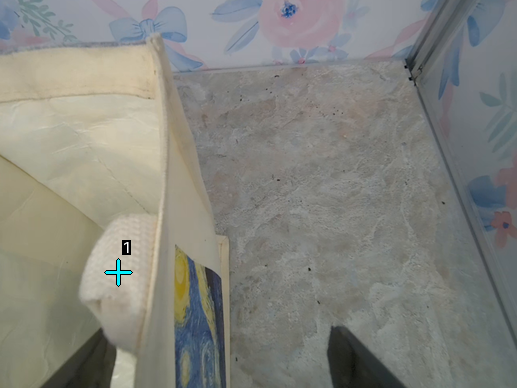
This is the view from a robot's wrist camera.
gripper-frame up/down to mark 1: up 3.0 centimetres
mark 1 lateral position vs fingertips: left 3.4 centimetres
